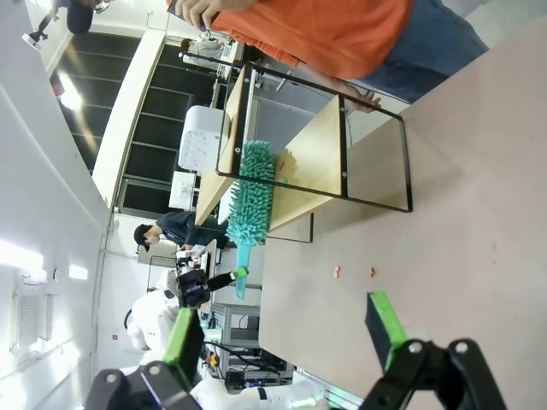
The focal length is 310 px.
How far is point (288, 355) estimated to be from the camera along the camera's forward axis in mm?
900

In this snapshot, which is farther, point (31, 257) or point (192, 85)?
point (192, 85)

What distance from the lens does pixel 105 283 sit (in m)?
4.846

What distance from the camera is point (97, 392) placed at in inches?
2.97

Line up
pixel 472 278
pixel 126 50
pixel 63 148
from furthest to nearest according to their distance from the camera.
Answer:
pixel 126 50 > pixel 63 148 > pixel 472 278

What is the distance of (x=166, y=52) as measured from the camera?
5.770m

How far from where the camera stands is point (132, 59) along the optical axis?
5.279 meters

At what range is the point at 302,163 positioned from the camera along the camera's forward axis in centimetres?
63.6

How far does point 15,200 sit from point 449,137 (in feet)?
9.416

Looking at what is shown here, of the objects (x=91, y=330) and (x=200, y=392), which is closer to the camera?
(x=200, y=392)

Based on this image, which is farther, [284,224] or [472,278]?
[284,224]

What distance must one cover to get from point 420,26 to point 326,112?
12.88 inches

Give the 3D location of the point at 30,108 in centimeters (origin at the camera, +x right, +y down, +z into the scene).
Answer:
(-200.8, -85.3, 185.1)

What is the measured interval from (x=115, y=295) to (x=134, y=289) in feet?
1.240

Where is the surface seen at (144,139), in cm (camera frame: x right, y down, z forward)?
(-253.9, -140.4, 552.9)

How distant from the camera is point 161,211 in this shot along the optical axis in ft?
18.335

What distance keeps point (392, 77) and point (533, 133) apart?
0.480m

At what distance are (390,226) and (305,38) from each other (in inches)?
17.80

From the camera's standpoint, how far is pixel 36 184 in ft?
7.425

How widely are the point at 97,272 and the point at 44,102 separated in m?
3.579

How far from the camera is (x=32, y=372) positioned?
210.0cm

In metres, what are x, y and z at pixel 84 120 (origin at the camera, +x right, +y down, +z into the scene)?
(-3.584, -1.728, 4.851)

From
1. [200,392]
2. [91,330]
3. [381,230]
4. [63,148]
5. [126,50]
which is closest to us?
[381,230]
